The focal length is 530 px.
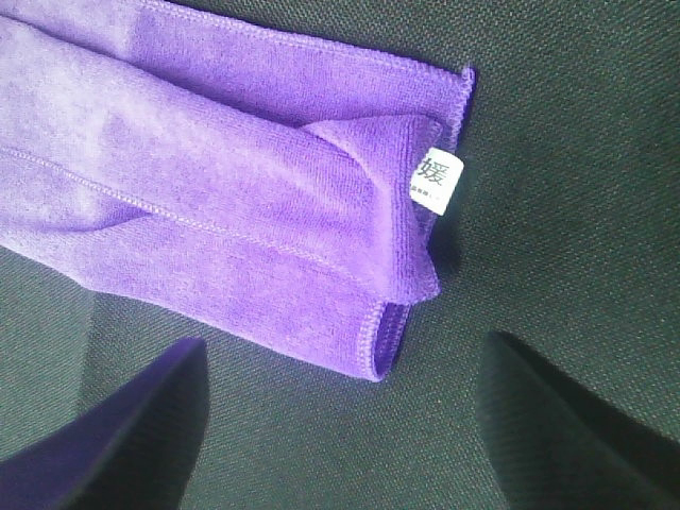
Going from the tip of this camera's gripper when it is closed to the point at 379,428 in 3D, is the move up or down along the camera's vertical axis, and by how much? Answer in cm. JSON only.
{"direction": "down", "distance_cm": 5.1}

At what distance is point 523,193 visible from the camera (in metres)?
0.19

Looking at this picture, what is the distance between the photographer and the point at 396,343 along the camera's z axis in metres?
0.22

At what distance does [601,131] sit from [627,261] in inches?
1.79

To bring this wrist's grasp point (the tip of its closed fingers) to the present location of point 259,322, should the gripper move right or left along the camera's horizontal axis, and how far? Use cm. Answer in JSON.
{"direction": "left", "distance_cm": 3.6}

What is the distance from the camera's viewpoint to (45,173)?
260 mm

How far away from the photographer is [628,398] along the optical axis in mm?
190

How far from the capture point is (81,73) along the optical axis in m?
0.24

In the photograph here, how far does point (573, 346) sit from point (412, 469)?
0.277ft

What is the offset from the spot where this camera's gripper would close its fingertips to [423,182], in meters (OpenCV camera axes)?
(0.030, -0.051, 0.075)

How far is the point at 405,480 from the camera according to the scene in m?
0.23

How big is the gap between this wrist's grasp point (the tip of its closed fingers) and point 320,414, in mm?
127

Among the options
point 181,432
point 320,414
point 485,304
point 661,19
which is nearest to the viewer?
point 181,432

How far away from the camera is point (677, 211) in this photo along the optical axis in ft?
0.58

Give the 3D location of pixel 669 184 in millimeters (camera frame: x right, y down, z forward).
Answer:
(108, -17, 176)

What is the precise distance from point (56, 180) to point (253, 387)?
0.14 metres

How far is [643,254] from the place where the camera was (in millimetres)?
182

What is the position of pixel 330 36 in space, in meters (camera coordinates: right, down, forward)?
(-0.004, -0.079, 0.210)

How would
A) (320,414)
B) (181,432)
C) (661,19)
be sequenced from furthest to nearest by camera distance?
(320,414) > (661,19) > (181,432)

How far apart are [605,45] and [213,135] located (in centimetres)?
14.6

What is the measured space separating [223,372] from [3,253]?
0.459ft

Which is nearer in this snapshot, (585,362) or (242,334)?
(585,362)

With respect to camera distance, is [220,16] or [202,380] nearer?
[202,380]

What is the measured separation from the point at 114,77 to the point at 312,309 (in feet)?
0.43

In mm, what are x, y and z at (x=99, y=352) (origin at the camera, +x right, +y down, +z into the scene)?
(-124, 60, 276)

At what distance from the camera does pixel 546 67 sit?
18.5 centimetres

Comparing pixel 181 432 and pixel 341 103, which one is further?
pixel 341 103
